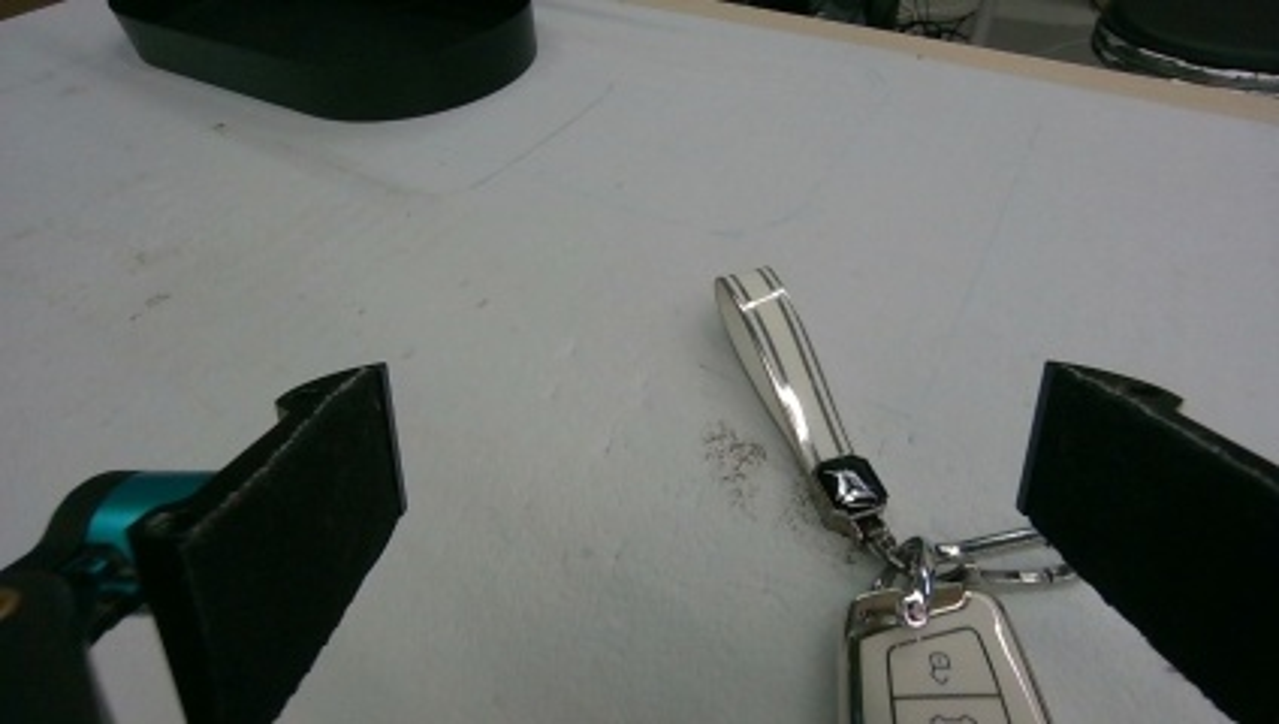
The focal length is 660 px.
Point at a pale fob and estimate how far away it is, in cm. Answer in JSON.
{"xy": [942, 671], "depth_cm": 13.3}
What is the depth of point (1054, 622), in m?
0.15
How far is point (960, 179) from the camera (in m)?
0.28
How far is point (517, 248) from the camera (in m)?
0.26
